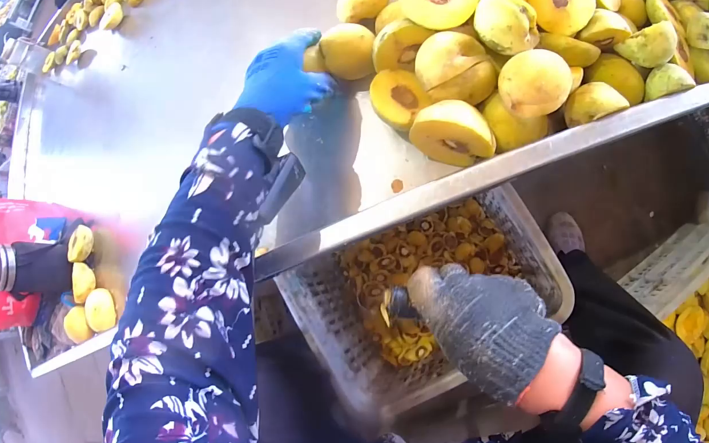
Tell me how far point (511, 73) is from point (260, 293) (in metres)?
0.563

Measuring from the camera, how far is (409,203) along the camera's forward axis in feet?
0.936

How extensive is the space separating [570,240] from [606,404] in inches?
19.49

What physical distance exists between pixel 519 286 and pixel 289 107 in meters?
0.235

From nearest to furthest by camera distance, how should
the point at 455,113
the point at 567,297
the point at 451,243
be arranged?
the point at 455,113, the point at 567,297, the point at 451,243

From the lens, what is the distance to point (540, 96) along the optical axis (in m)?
0.229

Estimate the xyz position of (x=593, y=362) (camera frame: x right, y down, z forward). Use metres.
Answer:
(0.169, 0.097, 0.190)

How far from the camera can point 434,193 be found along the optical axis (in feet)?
0.911

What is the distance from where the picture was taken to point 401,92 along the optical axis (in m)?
0.307

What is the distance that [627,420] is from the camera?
0.157 m

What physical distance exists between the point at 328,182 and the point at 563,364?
0.275m

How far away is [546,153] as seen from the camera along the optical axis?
246 millimetres

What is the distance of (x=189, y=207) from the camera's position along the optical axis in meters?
0.225

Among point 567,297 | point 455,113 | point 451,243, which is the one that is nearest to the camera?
point 455,113

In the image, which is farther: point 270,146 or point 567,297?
point 567,297

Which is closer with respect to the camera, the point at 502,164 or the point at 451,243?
the point at 502,164

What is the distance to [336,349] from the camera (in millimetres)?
506

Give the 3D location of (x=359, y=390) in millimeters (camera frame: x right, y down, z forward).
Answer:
(5, 256, 490)

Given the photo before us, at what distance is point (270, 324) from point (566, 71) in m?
0.610

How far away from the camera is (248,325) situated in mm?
243

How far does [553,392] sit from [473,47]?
0.275 meters

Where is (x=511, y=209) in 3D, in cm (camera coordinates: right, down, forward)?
(20.8, -1.8, 43.3)

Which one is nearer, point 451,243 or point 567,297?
point 567,297
